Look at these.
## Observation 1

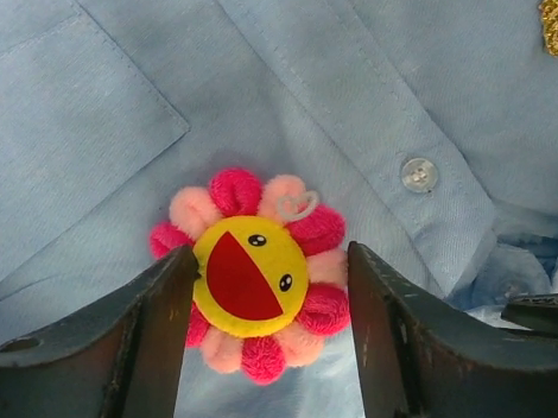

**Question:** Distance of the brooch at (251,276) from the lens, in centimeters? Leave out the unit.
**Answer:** 14.8

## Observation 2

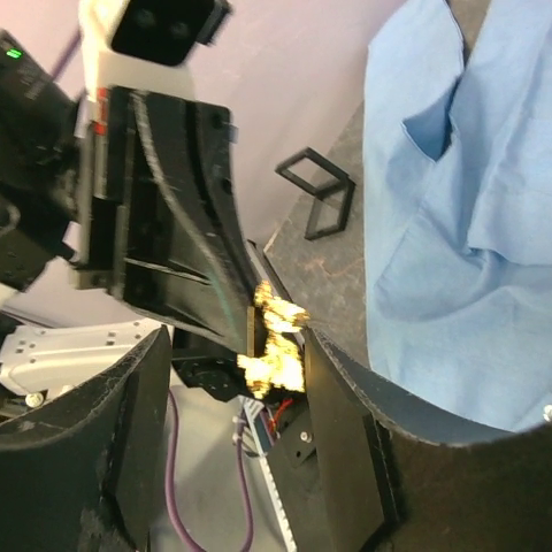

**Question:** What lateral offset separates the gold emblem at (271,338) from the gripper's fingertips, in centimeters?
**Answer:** 1.3 to the right

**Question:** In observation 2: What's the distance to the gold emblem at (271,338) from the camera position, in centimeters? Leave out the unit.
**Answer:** 17.8

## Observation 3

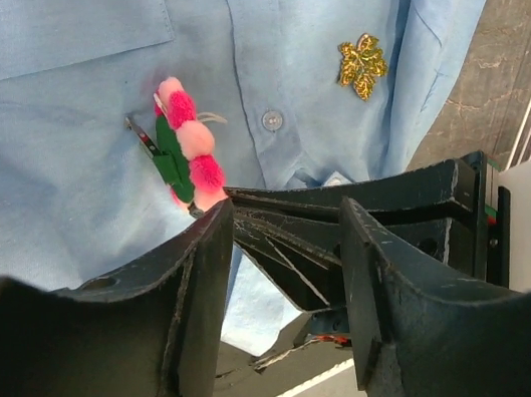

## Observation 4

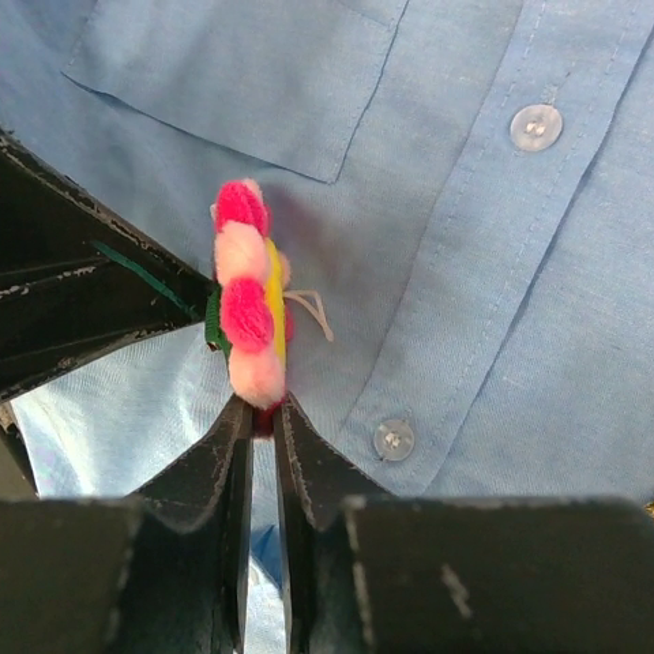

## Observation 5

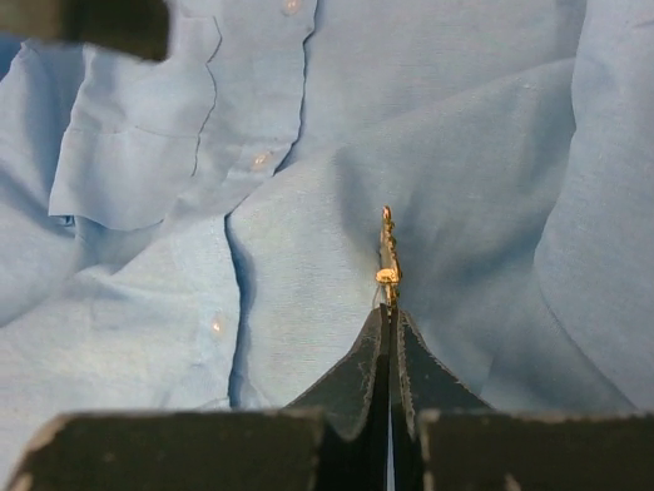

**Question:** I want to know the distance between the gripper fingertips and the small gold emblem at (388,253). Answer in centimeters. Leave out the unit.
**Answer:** 2.8

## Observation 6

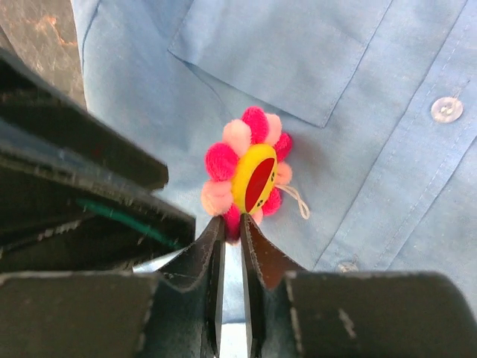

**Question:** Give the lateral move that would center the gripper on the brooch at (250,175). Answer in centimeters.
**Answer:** 0.8 to the right

